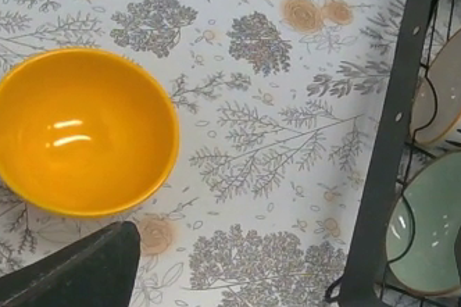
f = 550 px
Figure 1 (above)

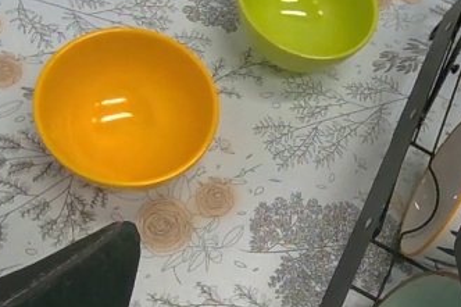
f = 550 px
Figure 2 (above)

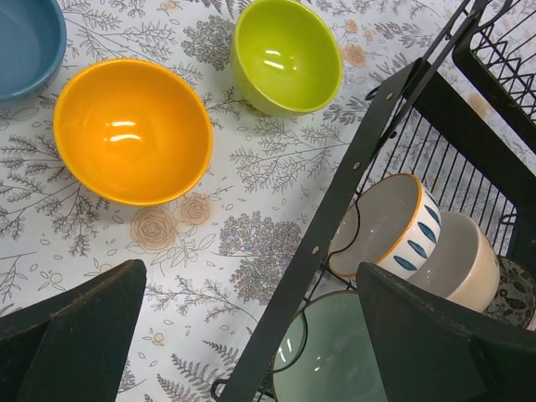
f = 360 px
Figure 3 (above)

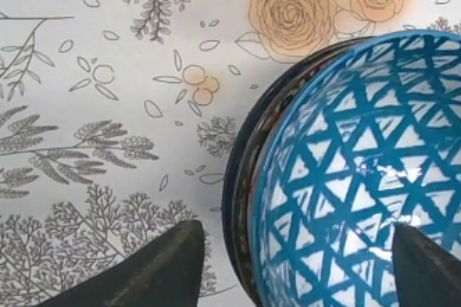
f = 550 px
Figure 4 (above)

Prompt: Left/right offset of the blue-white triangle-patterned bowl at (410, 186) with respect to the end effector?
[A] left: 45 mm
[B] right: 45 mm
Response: B

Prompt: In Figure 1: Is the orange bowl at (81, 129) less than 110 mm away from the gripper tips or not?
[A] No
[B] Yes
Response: A

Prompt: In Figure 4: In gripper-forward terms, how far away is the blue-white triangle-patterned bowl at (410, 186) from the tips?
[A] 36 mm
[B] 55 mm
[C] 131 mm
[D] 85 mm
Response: B

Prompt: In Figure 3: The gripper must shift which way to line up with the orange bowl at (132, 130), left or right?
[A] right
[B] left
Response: B

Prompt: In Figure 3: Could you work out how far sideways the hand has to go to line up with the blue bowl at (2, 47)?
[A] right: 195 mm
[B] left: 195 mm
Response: B

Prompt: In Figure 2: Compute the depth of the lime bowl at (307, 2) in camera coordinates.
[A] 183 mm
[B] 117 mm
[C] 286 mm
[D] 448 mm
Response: D

